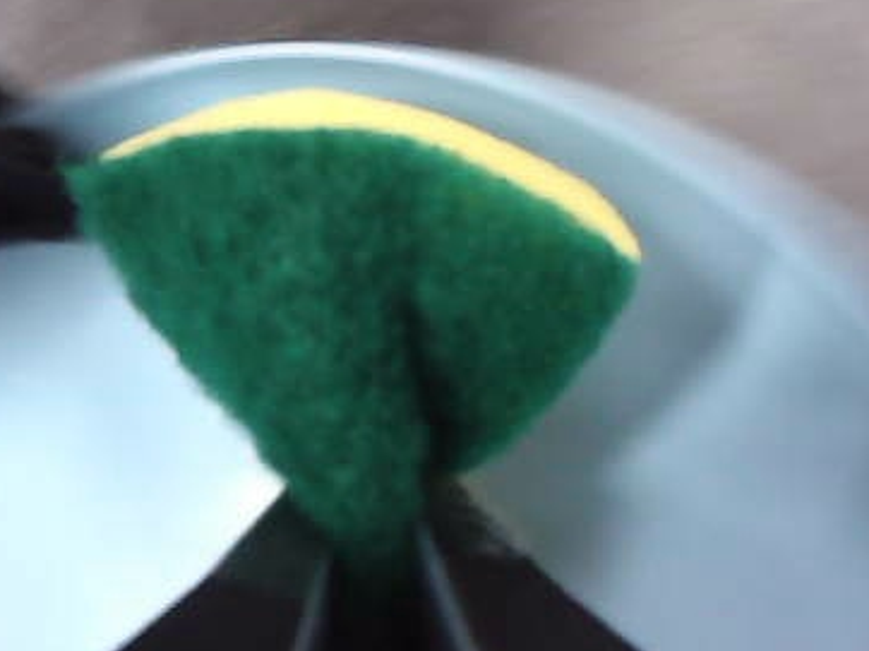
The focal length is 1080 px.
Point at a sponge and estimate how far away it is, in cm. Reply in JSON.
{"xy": [368, 299], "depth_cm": 13.8}
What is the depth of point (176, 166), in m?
0.148
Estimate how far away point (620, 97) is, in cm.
28.3
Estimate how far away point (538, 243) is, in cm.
15.2
